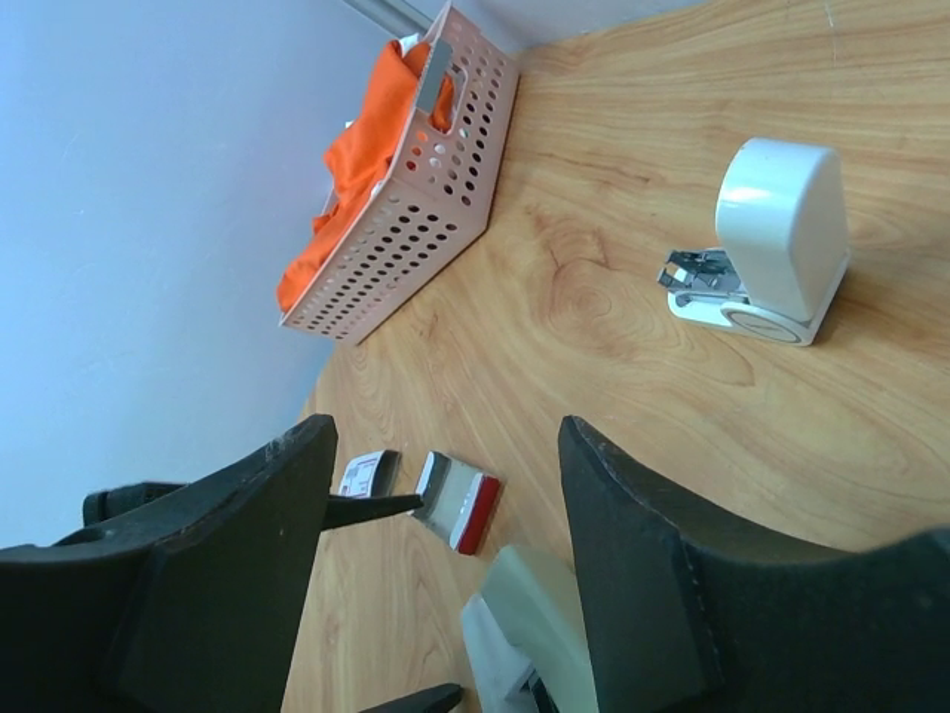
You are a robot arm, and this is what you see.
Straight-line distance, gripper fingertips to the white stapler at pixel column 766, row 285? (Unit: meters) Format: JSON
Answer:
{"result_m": 0.085}
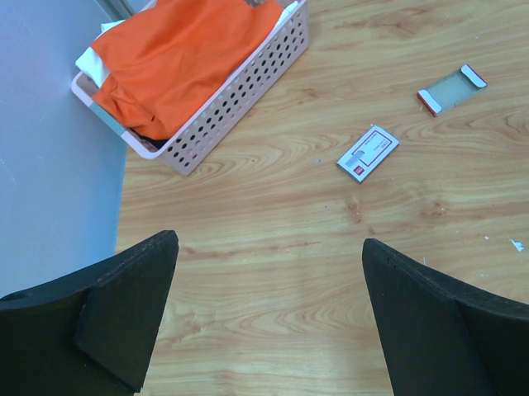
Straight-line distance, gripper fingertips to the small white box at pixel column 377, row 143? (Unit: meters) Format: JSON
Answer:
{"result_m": 0.285}
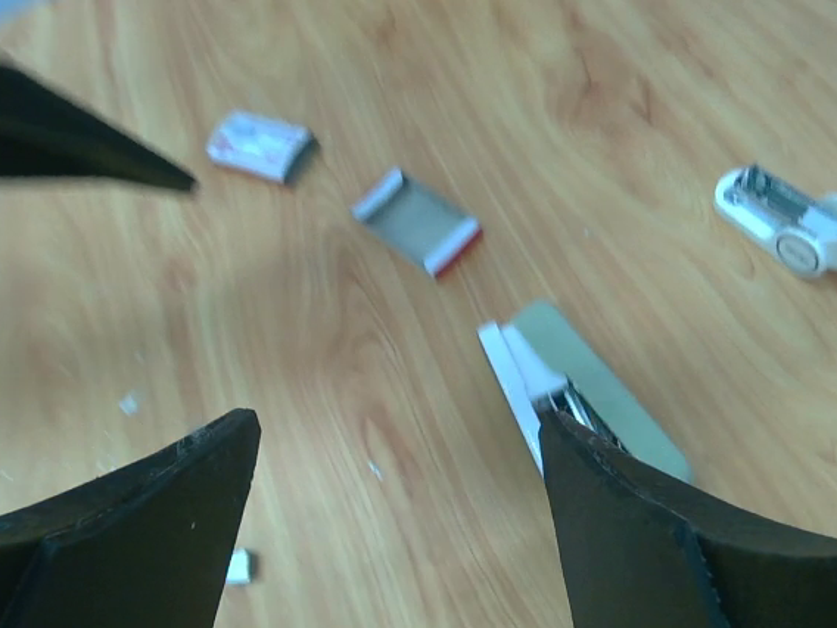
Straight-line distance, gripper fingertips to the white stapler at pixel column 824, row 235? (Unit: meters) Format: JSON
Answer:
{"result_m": 0.216}
